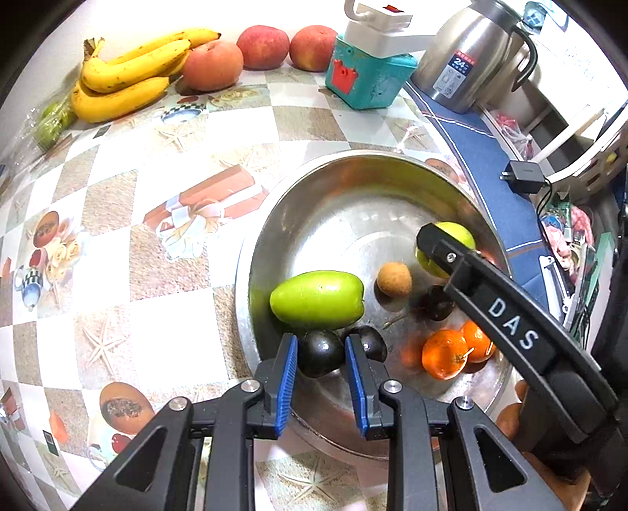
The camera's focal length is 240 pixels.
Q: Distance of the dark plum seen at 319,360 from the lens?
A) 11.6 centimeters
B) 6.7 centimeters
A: A) 11.6 centimeters
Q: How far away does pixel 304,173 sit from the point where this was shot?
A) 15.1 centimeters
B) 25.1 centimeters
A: A) 15.1 centimeters
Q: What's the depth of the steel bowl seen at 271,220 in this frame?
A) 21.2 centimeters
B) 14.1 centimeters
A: B) 14.1 centimeters
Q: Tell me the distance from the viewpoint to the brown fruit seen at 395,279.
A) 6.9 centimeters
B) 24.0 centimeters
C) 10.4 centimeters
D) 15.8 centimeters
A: D) 15.8 centimeters
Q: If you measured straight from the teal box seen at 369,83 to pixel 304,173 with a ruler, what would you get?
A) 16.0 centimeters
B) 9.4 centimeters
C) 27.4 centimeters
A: A) 16.0 centimeters
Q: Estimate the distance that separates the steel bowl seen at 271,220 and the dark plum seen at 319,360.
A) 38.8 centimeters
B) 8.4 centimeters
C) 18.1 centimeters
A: B) 8.4 centimeters
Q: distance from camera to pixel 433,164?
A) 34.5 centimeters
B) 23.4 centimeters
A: B) 23.4 centimeters
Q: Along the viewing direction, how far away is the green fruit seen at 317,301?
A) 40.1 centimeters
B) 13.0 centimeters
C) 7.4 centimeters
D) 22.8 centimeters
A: B) 13.0 centimeters
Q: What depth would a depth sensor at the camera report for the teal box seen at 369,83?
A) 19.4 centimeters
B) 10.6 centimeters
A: A) 19.4 centimeters
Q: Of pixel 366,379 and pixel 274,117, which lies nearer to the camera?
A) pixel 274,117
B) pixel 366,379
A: B) pixel 366,379
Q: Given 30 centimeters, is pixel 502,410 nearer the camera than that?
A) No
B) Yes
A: B) Yes
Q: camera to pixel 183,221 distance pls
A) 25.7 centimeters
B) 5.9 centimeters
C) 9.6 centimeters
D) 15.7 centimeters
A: D) 15.7 centimeters
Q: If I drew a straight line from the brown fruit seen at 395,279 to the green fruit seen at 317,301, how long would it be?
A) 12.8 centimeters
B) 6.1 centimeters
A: B) 6.1 centimeters
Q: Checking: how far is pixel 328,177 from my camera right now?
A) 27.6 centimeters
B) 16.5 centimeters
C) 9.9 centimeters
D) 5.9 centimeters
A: B) 16.5 centimeters
